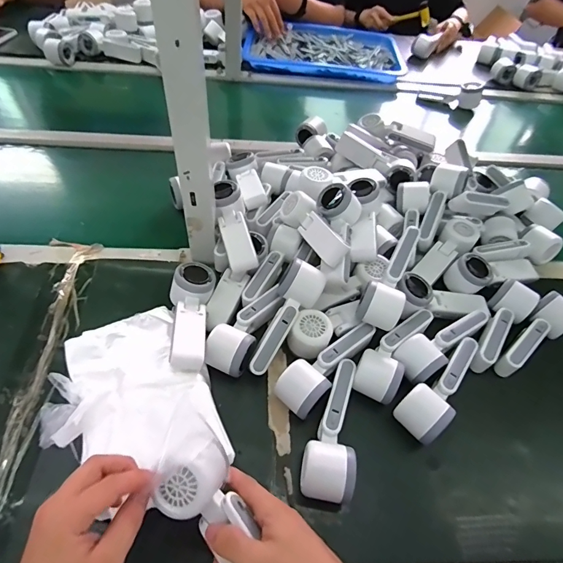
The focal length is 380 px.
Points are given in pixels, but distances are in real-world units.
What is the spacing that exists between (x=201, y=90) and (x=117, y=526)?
0.422m

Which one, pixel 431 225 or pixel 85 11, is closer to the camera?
pixel 431 225

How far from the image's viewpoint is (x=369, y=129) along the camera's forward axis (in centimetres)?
80.0

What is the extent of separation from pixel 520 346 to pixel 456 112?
79.4 centimetres

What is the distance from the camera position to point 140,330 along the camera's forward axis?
49.9 cm

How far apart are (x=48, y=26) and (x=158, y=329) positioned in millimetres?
1054

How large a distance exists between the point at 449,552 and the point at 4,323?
0.637 metres

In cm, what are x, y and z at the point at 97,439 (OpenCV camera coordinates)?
(-19.0, 16.4, 39.7)

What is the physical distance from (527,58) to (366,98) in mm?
552

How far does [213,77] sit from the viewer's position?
1070mm

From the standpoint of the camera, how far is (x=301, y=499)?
444mm

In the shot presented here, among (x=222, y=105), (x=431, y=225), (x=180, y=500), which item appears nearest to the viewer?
(x=180, y=500)

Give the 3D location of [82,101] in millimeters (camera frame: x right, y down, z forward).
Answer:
(-603, -545, 1164)

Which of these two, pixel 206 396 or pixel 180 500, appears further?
pixel 206 396

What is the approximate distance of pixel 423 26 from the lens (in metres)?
1.255

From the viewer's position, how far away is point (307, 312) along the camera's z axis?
53.1 cm

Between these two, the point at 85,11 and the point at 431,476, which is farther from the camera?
the point at 85,11

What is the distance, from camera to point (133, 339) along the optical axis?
492 millimetres

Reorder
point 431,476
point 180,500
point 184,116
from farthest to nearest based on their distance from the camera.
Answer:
point 431,476 > point 184,116 > point 180,500

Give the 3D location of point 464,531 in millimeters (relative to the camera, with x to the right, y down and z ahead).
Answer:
(205, 279, 430)

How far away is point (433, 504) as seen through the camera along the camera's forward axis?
0.463 meters

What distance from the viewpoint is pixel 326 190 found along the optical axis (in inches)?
24.07

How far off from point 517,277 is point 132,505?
2.098 feet
